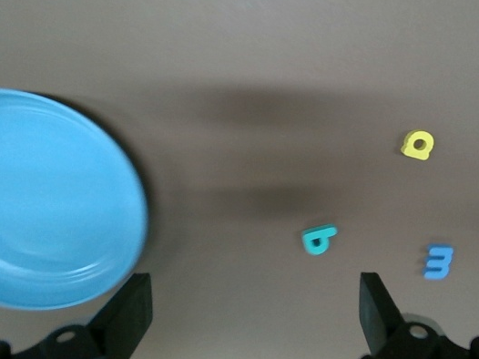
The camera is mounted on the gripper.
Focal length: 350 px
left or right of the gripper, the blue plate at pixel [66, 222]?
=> left
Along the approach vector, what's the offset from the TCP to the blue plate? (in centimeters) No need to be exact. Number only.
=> 15
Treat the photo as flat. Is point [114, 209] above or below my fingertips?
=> above
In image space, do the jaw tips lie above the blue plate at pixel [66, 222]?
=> no
